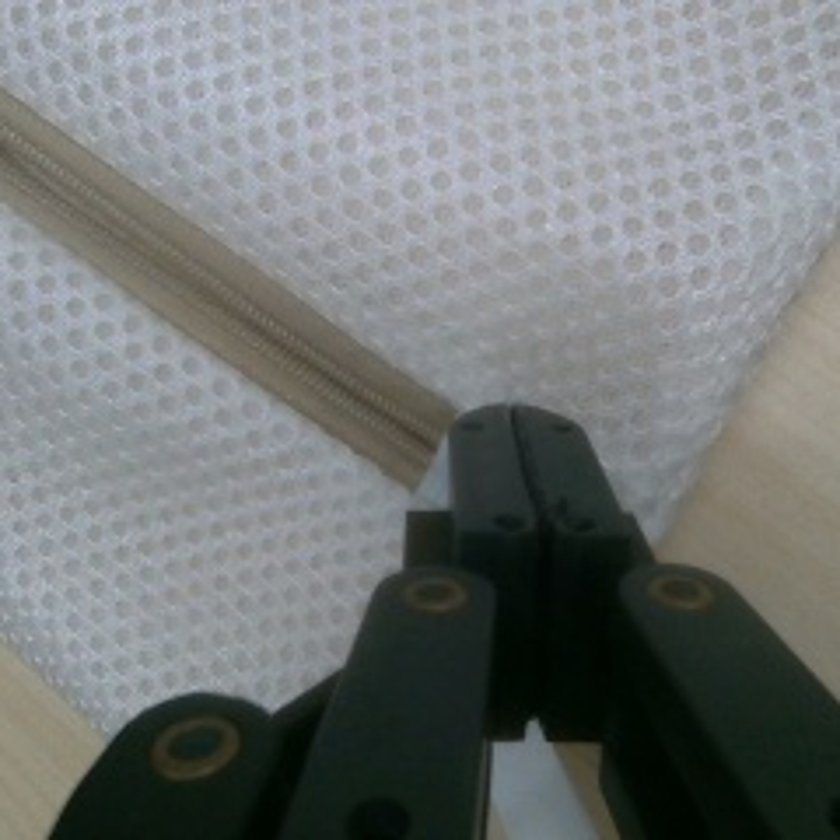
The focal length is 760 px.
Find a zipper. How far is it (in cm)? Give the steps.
Pixel: (169, 264)
Endpoints: (78, 252), (128, 180)
Size in pixels = sqrt((128 - 78)^2 + (252 - 180)^2) = 88 px
Physical size ≈ 1.4 cm
Distance from the camera = focal length * physical size / size in pixels = 760 * 1.4 / 88 = 12.1 cm
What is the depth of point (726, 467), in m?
0.109
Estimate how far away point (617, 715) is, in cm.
6.6
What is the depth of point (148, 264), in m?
0.122
